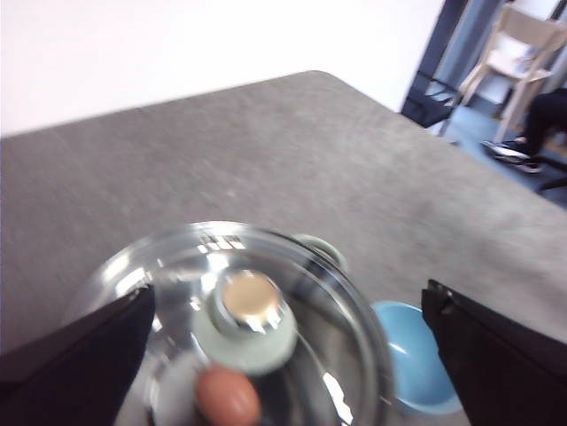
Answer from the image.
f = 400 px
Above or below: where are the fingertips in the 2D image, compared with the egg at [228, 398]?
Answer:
above
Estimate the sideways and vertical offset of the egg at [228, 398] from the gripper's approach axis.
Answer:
left: 4.9 centimeters and down: 17.8 centimeters
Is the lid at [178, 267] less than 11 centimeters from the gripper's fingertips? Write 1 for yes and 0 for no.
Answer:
0
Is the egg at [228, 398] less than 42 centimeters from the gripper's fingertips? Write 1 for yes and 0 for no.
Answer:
1
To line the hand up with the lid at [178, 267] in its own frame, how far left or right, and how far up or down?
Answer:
left: 10.0 centimeters and down: 10.0 centimeters
